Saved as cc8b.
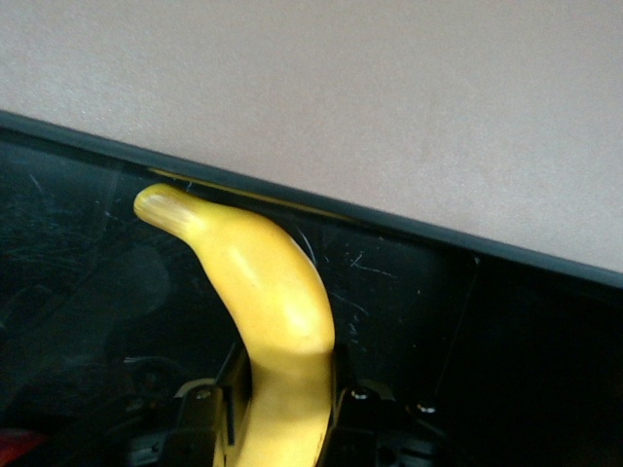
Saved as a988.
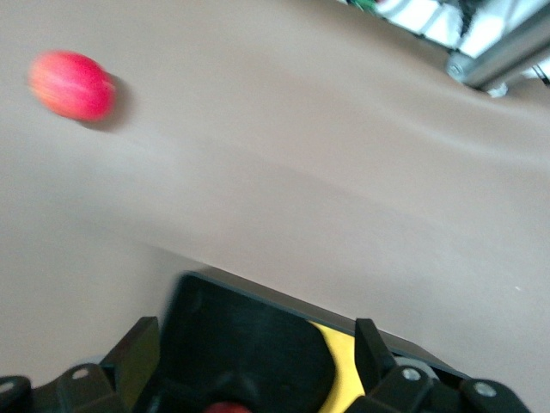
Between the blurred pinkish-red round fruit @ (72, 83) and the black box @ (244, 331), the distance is 0.35 m.
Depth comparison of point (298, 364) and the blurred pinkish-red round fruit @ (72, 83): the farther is point (298, 364).
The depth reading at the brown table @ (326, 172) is 0.43 m.
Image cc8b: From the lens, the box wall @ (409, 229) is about 0.18 m away.
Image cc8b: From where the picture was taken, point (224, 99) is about 0.18 m away.
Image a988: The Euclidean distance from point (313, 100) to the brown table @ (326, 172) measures 0.09 m.
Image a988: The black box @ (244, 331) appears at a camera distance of 0.42 m.
